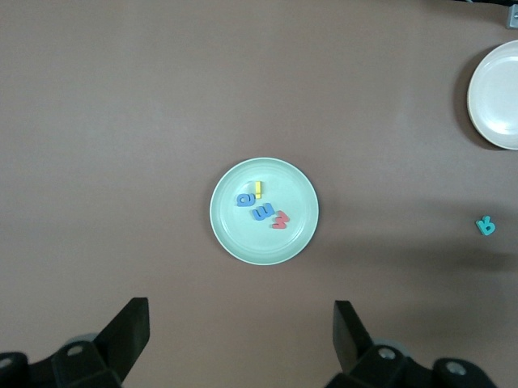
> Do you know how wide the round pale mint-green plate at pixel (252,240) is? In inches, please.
Around 7.9 in, I'd say.
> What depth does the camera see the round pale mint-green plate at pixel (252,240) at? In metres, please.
Somewhere near 0.600 m.
